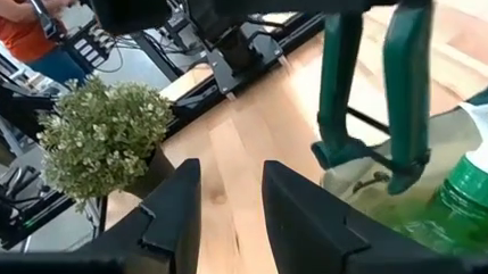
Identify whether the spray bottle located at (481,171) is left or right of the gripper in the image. right
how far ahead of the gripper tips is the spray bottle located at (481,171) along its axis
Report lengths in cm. about 6.5 centimetres
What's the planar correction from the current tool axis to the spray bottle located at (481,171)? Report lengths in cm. right: 12.9 centimetres, down: 3.5 centimetres
